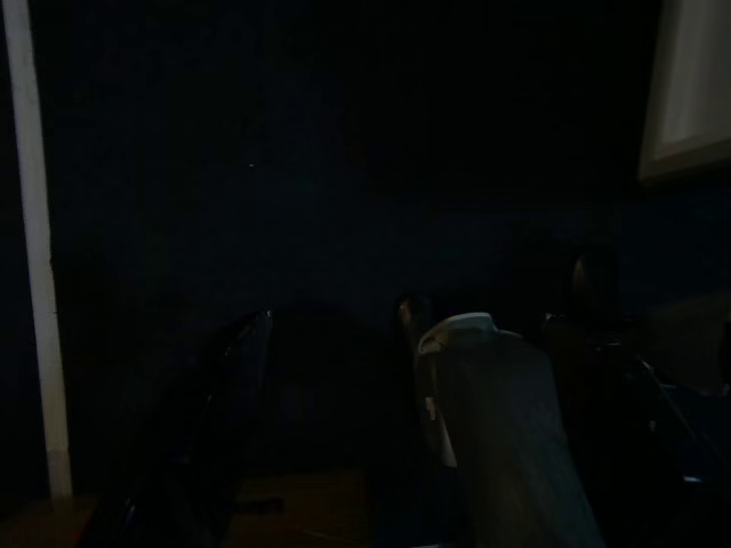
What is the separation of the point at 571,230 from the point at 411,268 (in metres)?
0.206

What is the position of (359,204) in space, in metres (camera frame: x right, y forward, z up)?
(-0.013, 0.570, 0.083)

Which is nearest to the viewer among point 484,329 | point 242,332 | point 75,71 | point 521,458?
point 242,332

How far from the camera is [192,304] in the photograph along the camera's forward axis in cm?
57.3

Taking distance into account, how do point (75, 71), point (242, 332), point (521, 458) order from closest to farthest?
point (242, 332) → point (521, 458) → point (75, 71)

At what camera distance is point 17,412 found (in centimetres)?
56.7

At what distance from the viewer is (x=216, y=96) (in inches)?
21.60

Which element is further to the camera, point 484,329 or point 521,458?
point 484,329

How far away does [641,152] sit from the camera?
1.835 feet

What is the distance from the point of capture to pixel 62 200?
0.553 metres

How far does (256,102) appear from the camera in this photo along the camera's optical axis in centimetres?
55.1

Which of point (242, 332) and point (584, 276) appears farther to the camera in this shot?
point (584, 276)

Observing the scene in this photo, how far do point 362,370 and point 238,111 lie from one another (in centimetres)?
34.9

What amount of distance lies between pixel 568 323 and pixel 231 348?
0.069 meters

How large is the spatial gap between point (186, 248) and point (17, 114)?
24.2 cm

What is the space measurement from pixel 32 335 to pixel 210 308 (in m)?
0.219

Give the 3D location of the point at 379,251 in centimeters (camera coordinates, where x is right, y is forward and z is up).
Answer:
(1.2, 57.6, 2.6)

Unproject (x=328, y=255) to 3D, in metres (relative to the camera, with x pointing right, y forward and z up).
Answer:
(-0.051, 0.574, 0.021)

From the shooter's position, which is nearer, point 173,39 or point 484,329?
point 484,329

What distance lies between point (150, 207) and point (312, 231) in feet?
0.646

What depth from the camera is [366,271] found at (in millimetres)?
577

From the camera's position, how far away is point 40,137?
542 mm

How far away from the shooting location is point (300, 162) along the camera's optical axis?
22.13 inches
